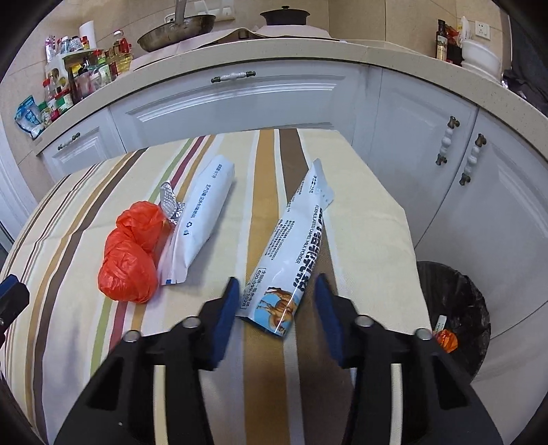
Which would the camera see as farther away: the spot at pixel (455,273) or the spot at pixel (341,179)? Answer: The spot at pixel (455,273).
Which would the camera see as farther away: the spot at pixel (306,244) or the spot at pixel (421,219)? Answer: The spot at pixel (421,219).
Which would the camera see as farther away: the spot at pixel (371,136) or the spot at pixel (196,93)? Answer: The spot at pixel (371,136).
